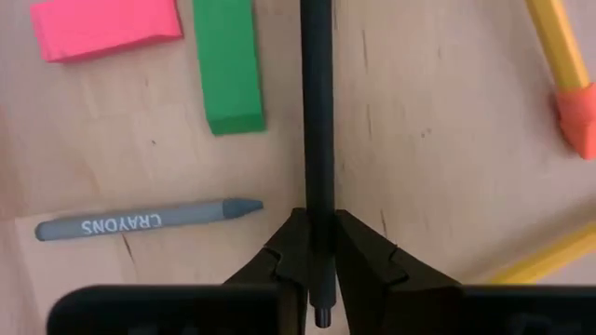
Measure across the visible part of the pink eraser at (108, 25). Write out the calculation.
Real span ≈ 5.2 cm
Opposite edges: (35, 33), (179, 18)
Apparent span = sqrt((179 - 35)^2 + (33 - 18)^2) = 145 px
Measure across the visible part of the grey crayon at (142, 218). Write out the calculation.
Real span ≈ 9.0 cm
Opposite edges: (34, 231), (262, 204)
Apparent span = sqrt((262 - 34)^2 + (231 - 204)^2) = 230 px
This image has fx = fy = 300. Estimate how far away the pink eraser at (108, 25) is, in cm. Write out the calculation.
Depth = focal length * real span / apparent span = 300 * 5.2 / 145 = 10.8 cm
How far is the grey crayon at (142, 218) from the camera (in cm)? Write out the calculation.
Depth = focal length * real span / apparent span = 300 * 9.0 / 230 = 11.7 cm
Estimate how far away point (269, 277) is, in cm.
6.1
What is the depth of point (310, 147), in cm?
9.8
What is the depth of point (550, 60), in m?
0.096
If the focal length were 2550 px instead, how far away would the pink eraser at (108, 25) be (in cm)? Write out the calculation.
Depth = focal length * real span / apparent span = 2550 * 5.2 / 145 = 91.4 cm
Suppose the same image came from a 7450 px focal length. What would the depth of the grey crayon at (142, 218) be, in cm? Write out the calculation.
Depth = focal length * real span / apparent span = 7450 * 9.0 / 230 = 291.5 cm
